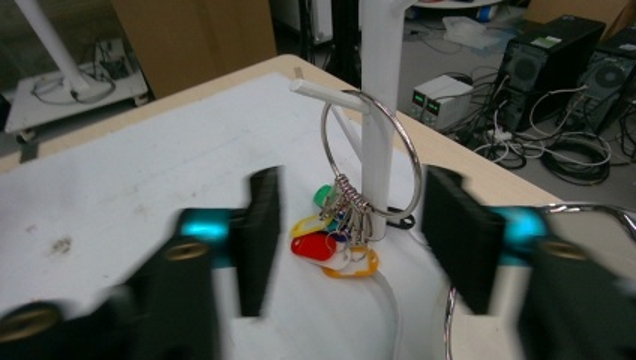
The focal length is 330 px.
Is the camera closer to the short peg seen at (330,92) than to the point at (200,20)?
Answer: Yes.
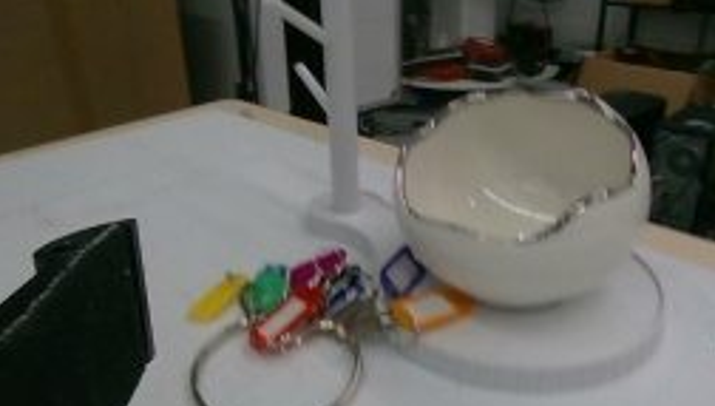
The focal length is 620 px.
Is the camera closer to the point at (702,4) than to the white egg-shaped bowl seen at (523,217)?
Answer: No.
